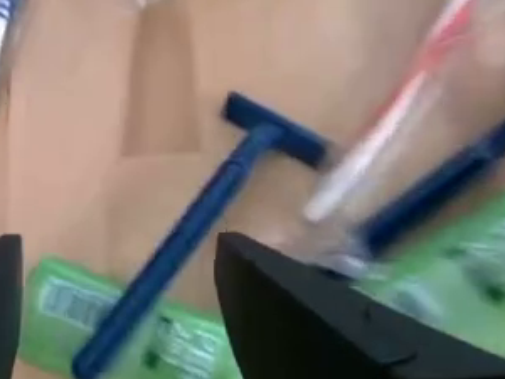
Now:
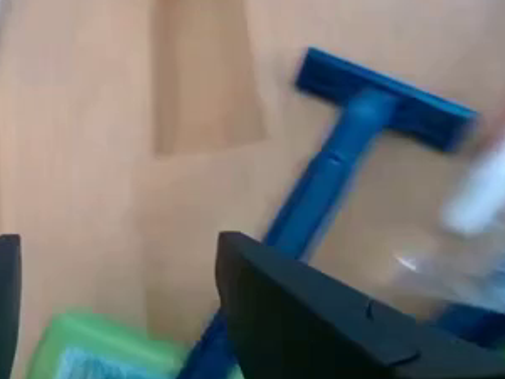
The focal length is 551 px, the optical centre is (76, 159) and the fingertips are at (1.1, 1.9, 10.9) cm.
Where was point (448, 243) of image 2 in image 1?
[305, 227]
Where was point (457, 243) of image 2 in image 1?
[310, 227]
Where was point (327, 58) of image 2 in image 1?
[242, 99]
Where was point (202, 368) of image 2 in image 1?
[139, 293]
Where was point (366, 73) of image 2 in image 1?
[266, 112]
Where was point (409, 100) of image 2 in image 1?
[292, 133]
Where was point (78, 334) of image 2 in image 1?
[57, 272]
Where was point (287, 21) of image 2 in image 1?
[221, 70]
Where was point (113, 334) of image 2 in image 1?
[82, 274]
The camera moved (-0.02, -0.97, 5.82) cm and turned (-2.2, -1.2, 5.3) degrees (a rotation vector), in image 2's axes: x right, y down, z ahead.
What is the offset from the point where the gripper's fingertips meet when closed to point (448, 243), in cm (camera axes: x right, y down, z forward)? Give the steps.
Same point in image 1: (305, 227)
Lens distortion: small
With the camera's turn undone = (305, 227) rotated by (2.2, 1.2, -5.3) degrees = (322, 184)
Disparity in x = 322 - 448 = -126 px
Pixels from centre = 322 - 76 = 246 px
Depth = (focal length * move right - pixels from centre * move ahead) / disparity = (551 * (-0.02) - 246 * 5.82) / (-126) = (-11.02 - 1431.72) / (-126) = -1442.74 / (-126) = 11.5 cm
Right of the camera = (x - centre x) * depth / focal length = (448 - 76) * 11.5 / 551 = 7.8 cm
Down from the camera = (y - centre y) * depth / focal length = (243 - 159) * 11.5 / 551 = 1.8 cm
Offset = (right, down, depth) - fingertips = (7.8, 1.8, 11.5) - (1.1, 1.9, 10.9) = (6.7, -0.1, 0.6) cm
Would closing now pinch that exact spot? no
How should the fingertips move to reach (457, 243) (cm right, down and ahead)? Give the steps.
Same point in image 1: (310, 227)
Lens distortion: small
With the camera's turn undone = (310, 227) rotated by (2.2, 1.2, -5.3) degrees = (327, 184)
Disparity in x = 327 - 457 = -130 px
Pixels from centre = 327 - 76 = 251 px
Depth = (focal length * move right - pixels from centre * move ahead) / disparity = (551 * (-0.02) - 251 * 5.82) / (-130) = (-11.02 - 1460.82) / (-130) = -1471.84 / (-130) = 11.3 cm
Right of the camera = (x - centre x) * depth / focal length = (457 - 76) * 11.3 / 551 = 7.8 cm
Down from the camera = (y - centre y) * depth / focal length = (243 - 159) * 11.3 / 551 = 1.7 cm
Offset = (right, down, depth) - fingertips = (7.8, 1.7, 11.3) - (1.1, 1.9, 10.9) = (6.7, -0.2, 0.4) cm
Would closing now pinch that exact spot? no
